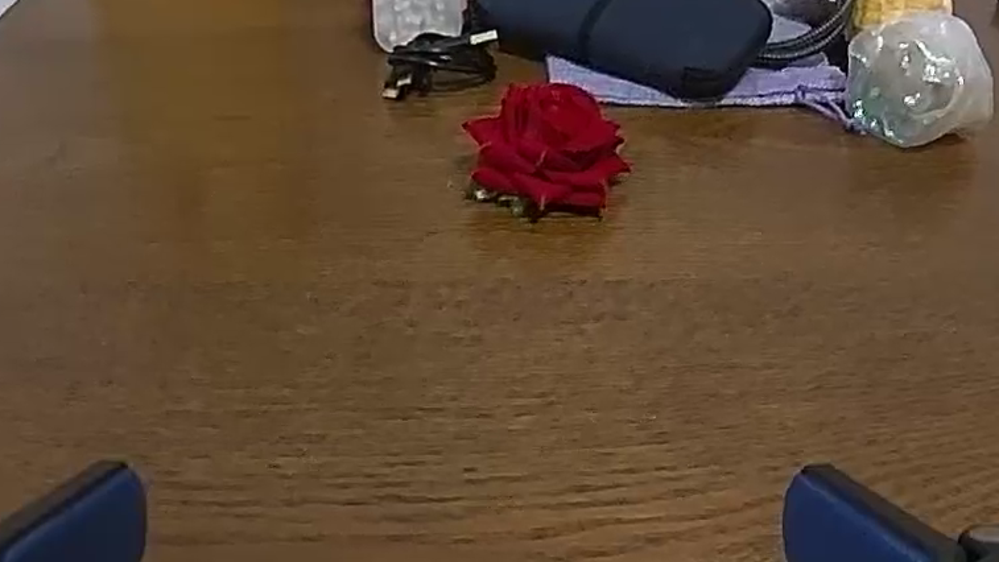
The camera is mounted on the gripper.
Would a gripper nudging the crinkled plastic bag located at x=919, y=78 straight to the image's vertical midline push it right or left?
Left
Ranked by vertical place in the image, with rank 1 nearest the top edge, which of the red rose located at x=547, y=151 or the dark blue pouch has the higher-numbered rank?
The red rose
